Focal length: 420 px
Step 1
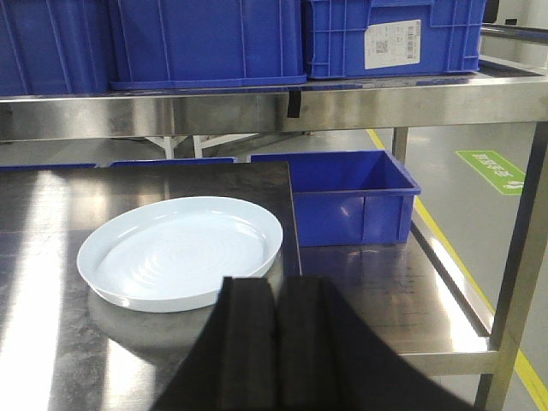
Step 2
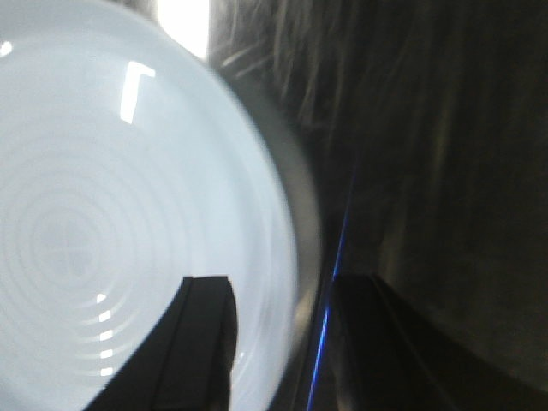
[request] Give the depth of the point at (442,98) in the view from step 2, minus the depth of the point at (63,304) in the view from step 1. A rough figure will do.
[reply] -20 cm
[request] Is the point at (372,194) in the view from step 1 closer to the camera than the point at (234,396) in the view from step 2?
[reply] No
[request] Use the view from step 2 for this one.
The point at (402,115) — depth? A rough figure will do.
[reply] 14 cm
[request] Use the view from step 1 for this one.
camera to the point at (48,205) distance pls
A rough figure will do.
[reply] 52 cm
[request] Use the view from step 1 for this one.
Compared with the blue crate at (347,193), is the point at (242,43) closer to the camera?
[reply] Yes
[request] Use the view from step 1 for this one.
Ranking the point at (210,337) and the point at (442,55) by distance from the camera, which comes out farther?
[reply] The point at (442,55)
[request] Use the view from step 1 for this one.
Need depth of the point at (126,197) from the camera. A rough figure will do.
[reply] 53 cm
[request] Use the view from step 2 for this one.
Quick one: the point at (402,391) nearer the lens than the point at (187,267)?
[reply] Yes
